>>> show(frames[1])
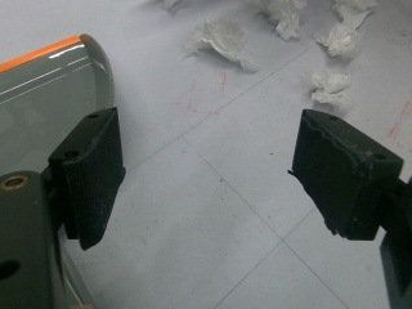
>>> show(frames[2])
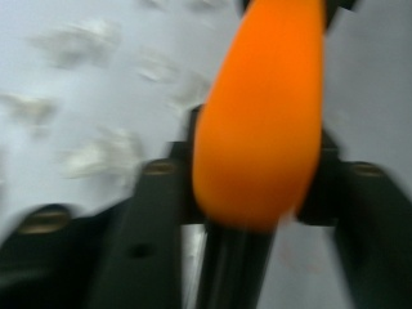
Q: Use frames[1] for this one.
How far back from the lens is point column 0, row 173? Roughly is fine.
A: ~0.17m.
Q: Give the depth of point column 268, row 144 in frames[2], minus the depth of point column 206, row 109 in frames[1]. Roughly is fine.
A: -0.13m.
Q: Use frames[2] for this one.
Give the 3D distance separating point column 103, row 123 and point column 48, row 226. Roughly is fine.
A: ~0.17m.
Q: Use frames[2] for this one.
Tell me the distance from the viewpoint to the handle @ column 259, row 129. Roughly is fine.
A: ~0.07m.
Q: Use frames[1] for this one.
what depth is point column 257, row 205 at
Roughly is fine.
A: ~0.17m.
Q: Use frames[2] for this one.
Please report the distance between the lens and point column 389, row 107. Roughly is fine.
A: ~0.20m.
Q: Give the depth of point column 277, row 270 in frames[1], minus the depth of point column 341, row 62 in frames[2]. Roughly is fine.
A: -0.06m.
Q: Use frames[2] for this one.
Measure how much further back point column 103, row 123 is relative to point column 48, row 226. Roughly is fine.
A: ~0.16m.
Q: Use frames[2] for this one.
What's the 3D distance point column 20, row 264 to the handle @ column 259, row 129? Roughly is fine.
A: ~0.06m.
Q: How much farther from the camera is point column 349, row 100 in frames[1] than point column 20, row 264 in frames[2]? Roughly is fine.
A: 0.16m.
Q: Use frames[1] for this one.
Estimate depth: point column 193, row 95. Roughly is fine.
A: ~0.21m.
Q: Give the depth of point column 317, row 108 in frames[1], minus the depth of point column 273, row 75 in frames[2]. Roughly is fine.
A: 0.13m.
